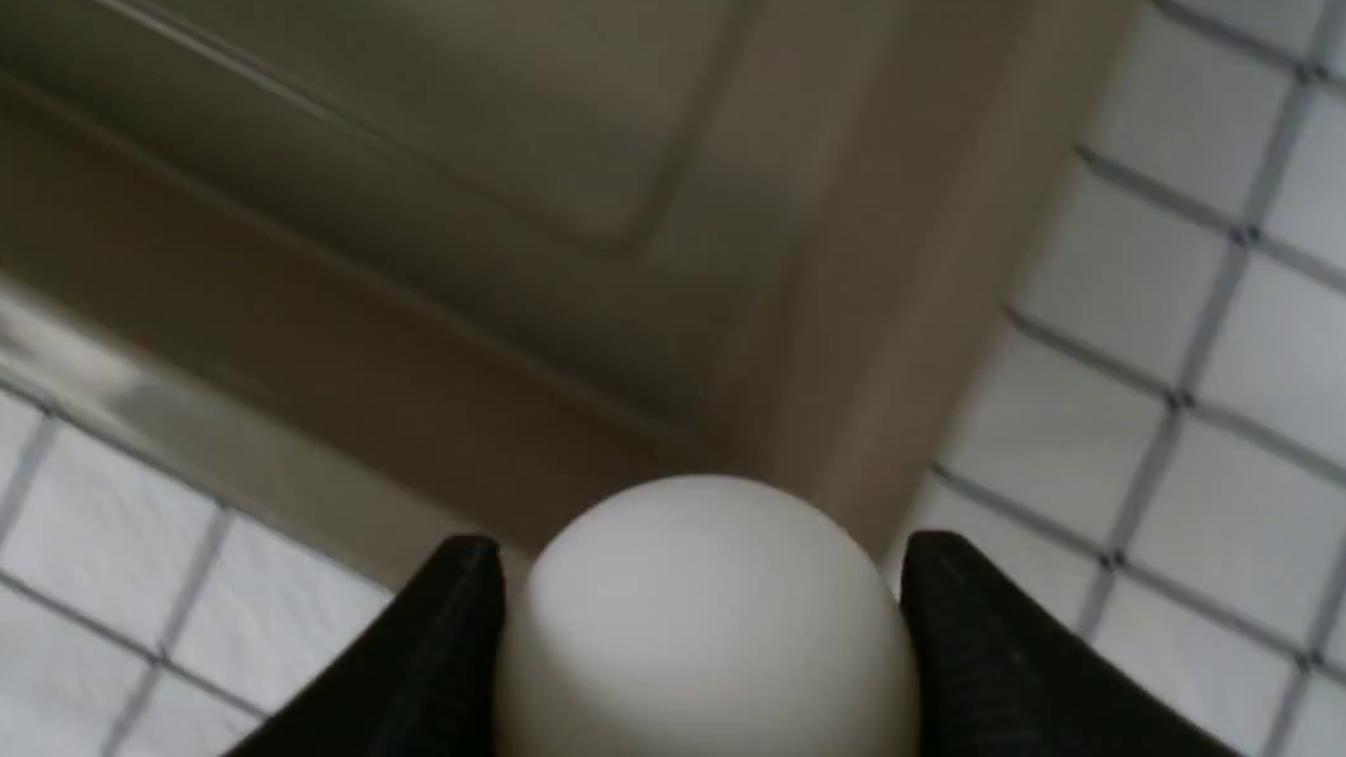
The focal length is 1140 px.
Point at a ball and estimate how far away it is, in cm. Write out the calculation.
Location: (707, 641)
Opposite edges: (508, 616), (900, 616)
Apparent span = 900 − 508 = 392 px
Real span ≈ 3.6 cm
Distance = focal length × real span ÷ apparent span = 1140 × 3.6 ÷ 392 = 10.5 cm
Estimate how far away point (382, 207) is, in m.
0.265
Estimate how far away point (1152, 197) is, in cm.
26.5
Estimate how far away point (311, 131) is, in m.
0.267
